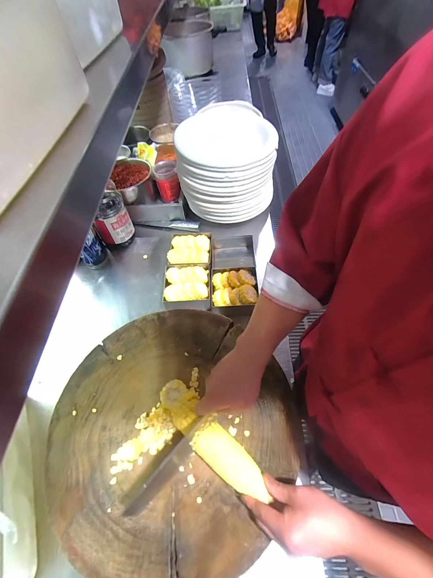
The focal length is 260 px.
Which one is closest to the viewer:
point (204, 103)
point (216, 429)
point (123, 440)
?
point (216, 429)

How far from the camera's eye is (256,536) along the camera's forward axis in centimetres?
39.6

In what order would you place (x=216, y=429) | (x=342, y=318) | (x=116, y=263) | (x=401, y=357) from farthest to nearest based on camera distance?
(x=116, y=263), (x=216, y=429), (x=342, y=318), (x=401, y=357)

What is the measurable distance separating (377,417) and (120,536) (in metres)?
0.426

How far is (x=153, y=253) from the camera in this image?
87.3 centimetres

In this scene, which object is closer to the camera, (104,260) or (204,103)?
(104,260)

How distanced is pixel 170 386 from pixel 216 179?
1.774 ft

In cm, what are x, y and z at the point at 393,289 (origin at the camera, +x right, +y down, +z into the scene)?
(15.7, 0.1, 23.5)

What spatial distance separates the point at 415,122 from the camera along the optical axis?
0.678 feet

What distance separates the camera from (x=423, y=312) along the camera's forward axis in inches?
8.40

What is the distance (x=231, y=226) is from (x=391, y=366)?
2.271ft

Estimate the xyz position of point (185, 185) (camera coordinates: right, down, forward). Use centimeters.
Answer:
(-9.1, -30.7, 78.4)

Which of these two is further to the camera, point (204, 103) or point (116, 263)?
point (204, 103)

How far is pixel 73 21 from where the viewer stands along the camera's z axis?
0.247 meters

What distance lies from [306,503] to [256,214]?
743 mm

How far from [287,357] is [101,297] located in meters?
0.549

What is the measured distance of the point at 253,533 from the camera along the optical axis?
0.398 metres

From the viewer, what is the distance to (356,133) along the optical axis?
26.6 cm

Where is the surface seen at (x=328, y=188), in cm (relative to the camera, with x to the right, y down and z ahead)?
(13.6, -12.2, 32.0)

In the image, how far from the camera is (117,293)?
773mm

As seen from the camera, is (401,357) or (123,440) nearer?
(401,357)

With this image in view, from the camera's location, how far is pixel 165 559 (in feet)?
1.289

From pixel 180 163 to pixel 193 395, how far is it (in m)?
0.597
